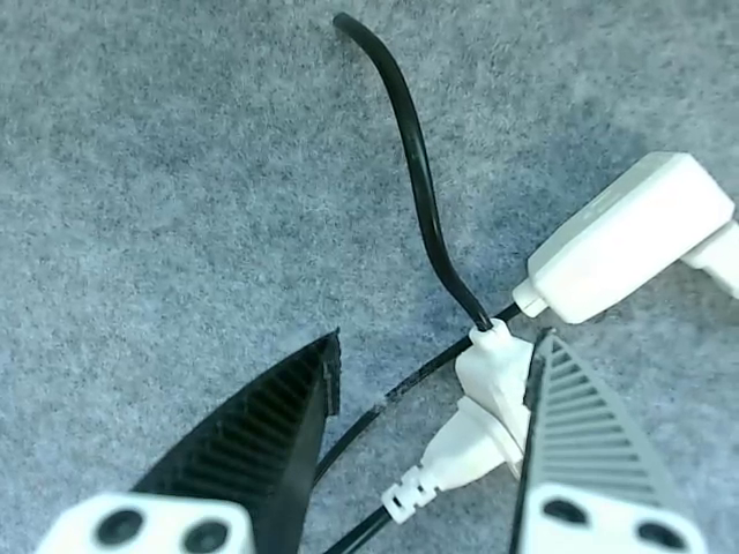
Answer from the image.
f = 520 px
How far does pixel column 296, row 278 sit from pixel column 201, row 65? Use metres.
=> 0.087
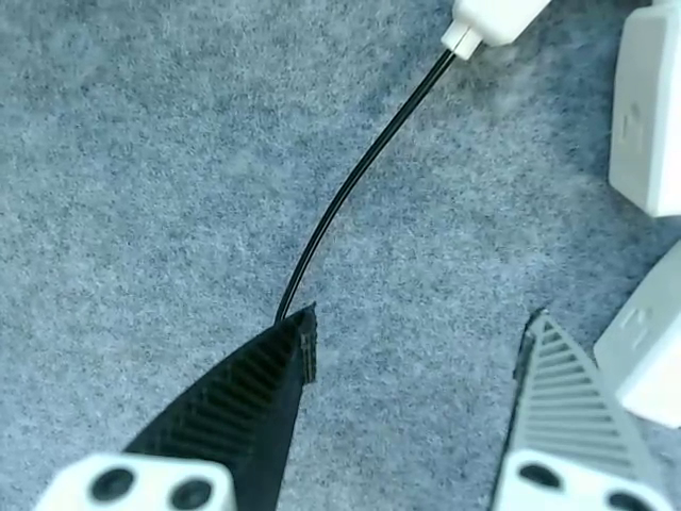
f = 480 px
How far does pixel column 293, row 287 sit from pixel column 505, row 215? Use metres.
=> 0.081
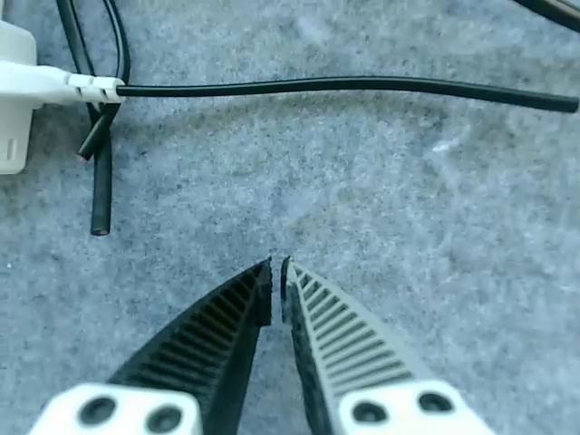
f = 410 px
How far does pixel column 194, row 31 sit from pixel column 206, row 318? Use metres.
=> 0.111
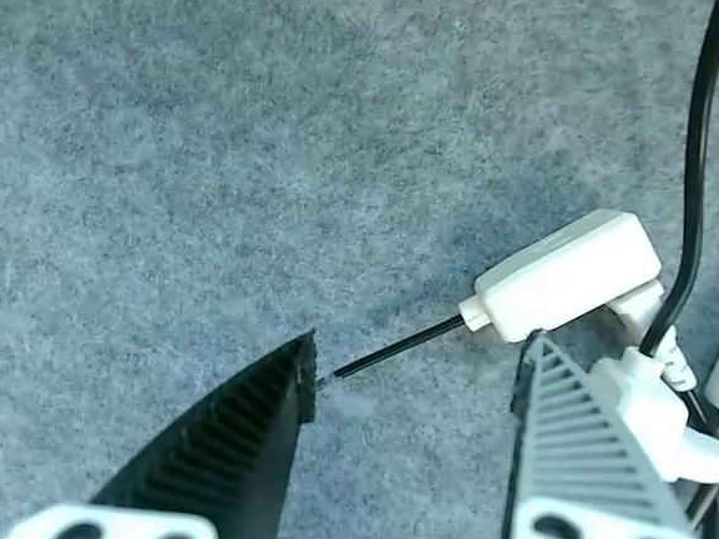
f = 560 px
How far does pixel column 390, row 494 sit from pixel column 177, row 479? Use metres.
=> 0.136
